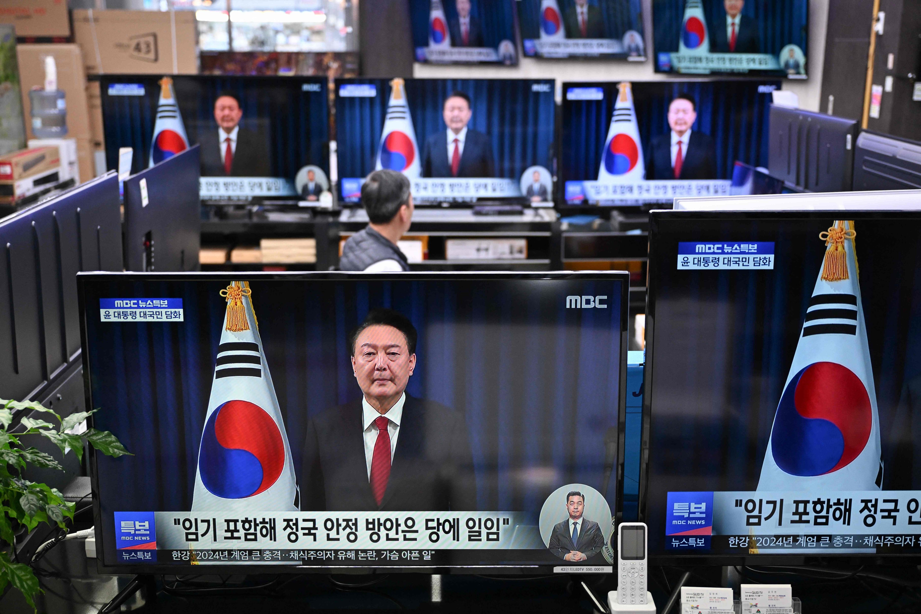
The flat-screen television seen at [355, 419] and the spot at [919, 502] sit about 1.1m from each other.
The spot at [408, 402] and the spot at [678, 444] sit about 0.5m from each other.
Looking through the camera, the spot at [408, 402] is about 2.4m away.
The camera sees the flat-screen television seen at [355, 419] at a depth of 2.4m.
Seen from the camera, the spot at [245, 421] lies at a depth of 2.4m.
